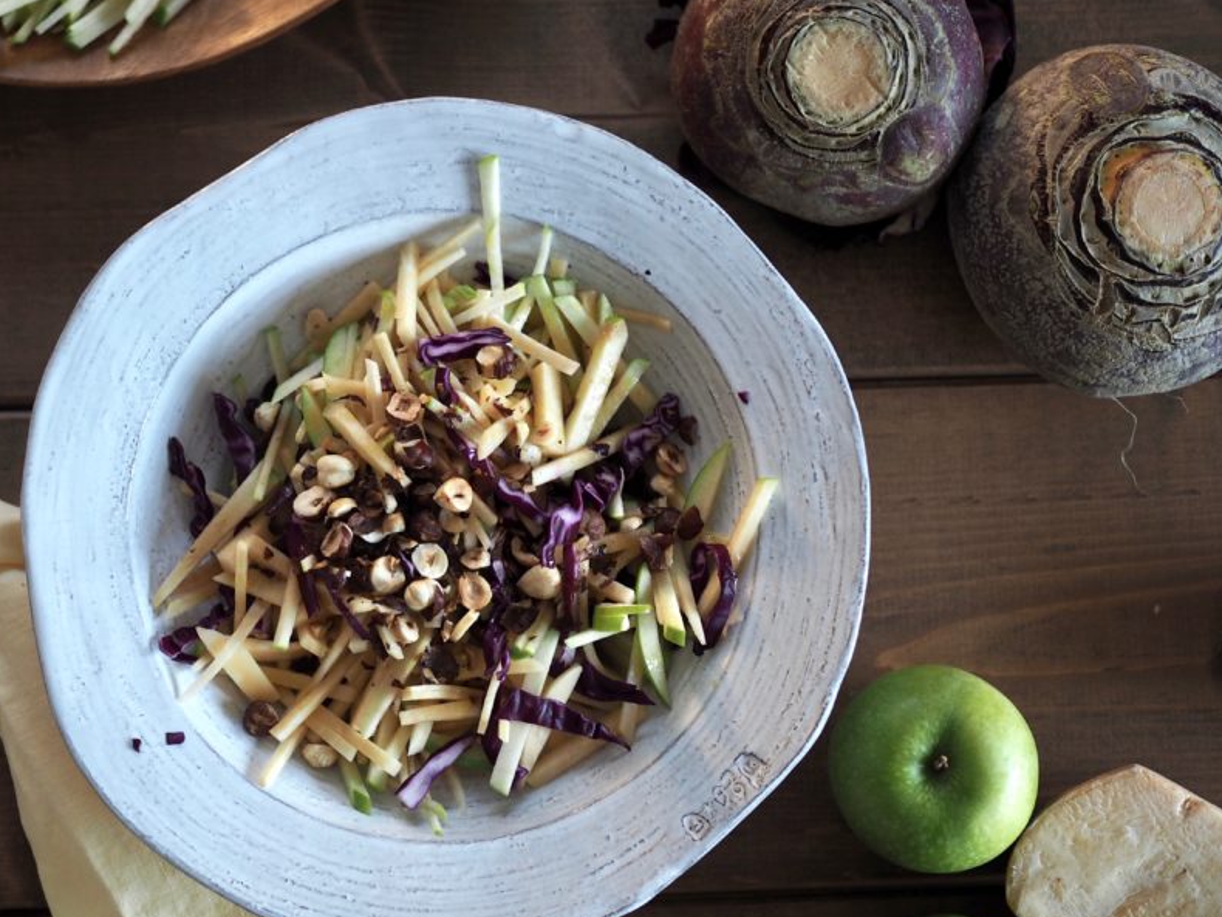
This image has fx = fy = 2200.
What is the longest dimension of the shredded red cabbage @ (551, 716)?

1.7 inches

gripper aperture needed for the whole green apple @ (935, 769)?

2.8 inches

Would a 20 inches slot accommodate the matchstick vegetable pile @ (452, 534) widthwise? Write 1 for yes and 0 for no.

1

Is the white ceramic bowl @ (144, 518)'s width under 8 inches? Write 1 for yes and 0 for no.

0

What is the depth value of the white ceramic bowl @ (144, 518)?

28.7 inches

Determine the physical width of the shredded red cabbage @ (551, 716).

0.4 inches

